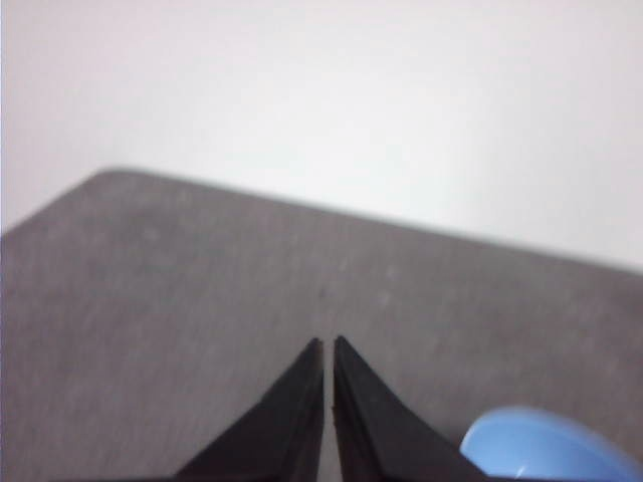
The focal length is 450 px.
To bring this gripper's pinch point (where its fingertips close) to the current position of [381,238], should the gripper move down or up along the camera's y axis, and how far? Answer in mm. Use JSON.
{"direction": "up", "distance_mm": 34}

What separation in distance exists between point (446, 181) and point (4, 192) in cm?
72.0

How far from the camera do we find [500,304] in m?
0.60

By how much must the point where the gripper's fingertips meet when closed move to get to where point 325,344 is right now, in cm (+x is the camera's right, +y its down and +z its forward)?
(-0.5, 7.0, 31.6)

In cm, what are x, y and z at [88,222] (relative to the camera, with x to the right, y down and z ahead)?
(-29.1, -2.3, 55.6)

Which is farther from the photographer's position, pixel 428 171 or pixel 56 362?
pixel 428 171

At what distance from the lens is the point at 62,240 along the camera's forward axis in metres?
0.50

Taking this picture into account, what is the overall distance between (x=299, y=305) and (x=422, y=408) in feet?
0.55

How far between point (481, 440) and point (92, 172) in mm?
690

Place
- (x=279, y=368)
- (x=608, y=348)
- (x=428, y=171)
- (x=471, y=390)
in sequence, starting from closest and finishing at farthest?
(x=279, y=368) → (x=471, y=390) → (x=608, y=348) → (x=428, y=171)

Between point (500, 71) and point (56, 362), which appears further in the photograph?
point (500, 71)

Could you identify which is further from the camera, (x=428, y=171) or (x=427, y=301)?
(x=428, y=171)

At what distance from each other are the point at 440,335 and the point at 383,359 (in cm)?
9.6

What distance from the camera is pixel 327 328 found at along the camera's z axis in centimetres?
46.5

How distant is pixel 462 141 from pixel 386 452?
71.1 centimetres

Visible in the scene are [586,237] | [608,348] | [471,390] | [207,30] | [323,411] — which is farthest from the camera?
[586,237]

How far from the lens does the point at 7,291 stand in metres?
0.41

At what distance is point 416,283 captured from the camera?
606 millimetres

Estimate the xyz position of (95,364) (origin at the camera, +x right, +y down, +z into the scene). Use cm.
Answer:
(-17.8, 9.4, 35.1)

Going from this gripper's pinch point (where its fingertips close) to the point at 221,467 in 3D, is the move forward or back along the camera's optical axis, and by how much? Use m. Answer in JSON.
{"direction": "back", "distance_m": 0.054}

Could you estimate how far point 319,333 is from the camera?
1.487 feet

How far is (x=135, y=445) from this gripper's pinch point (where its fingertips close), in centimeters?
23.7

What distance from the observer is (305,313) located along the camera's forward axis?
0.48 m

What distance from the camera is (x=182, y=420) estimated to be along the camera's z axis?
1.055 ft

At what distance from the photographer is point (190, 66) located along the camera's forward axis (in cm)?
67.6

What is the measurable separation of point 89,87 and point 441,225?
598 millimetres

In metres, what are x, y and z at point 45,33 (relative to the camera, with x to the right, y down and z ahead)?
(-0.406, -0.298, 0.654)
